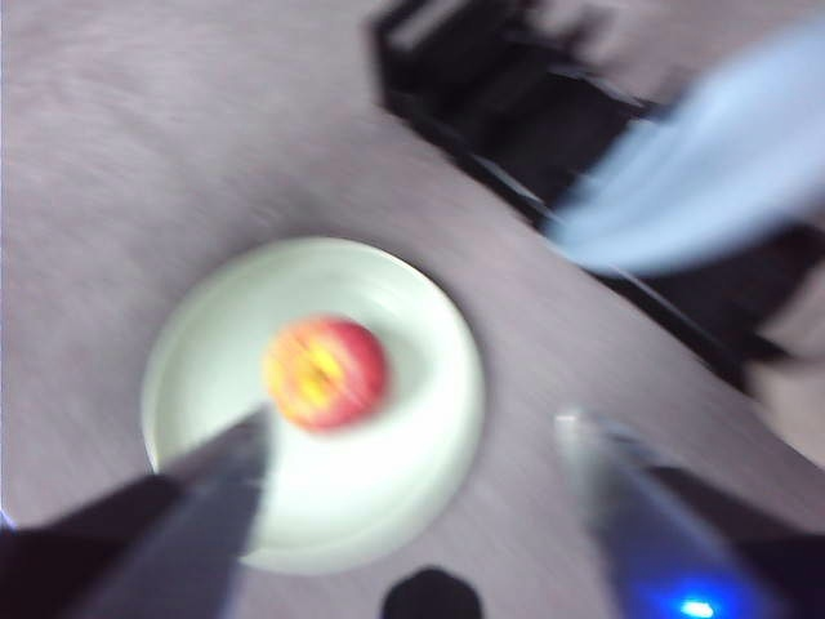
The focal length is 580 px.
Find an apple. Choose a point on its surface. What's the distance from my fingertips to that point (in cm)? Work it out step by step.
Where the fingertips would meet: at (422, 420), depth ≈ 13.4 cm
Apple: at (325, 361), depth ≈ 32.9 cm
Forward = object depth − fingertip depth = 32.9 − 13.4 = 19.5 cm
Right of the fingertips ≈ -5.5 cm
Down from the fingertips ≈ 0.5 cm
Straight-line distance = √(forward² + right² + down²) = √(19.5² + (-5.5)² + 0.5²) = 20.3 cm
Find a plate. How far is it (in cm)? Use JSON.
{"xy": [351, 493], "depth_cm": 35.2}
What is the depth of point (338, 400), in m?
0.326
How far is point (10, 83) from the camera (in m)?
0.459
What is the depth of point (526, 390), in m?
0.372
